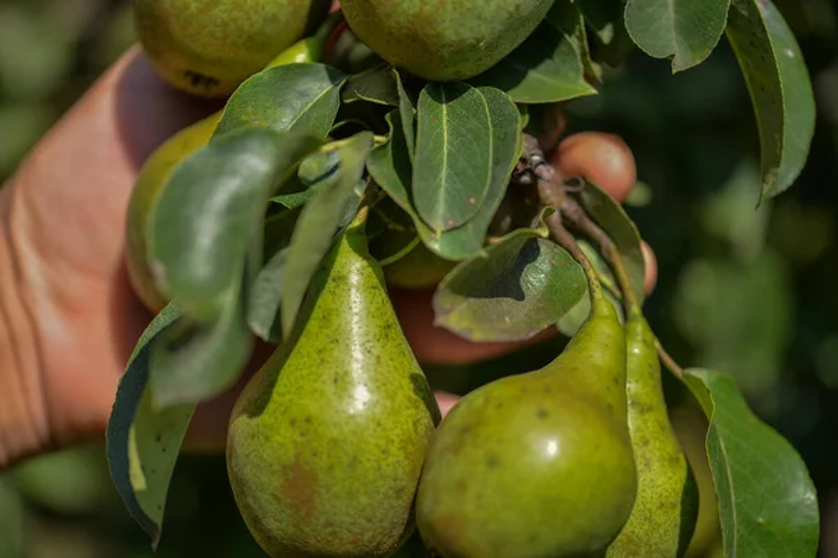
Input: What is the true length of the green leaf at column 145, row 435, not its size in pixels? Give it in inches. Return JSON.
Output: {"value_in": 2.6}
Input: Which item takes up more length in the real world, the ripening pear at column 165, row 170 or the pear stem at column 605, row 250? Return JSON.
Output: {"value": "ripening pear"}
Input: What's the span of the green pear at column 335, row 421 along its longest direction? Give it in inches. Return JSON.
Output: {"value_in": 3.8}
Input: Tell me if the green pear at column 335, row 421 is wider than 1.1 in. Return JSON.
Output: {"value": true}
